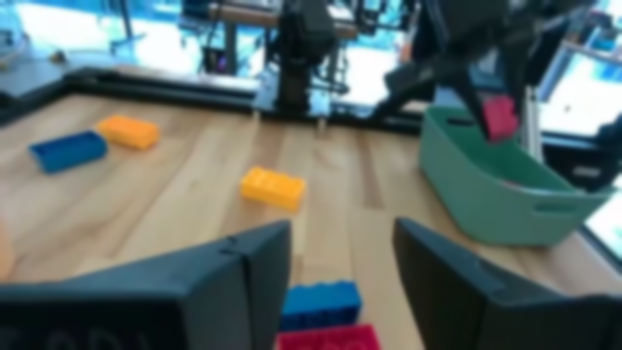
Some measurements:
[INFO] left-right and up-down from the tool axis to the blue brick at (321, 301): 6 mm left, 96 mm down.
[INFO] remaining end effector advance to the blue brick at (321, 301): 76 mm.
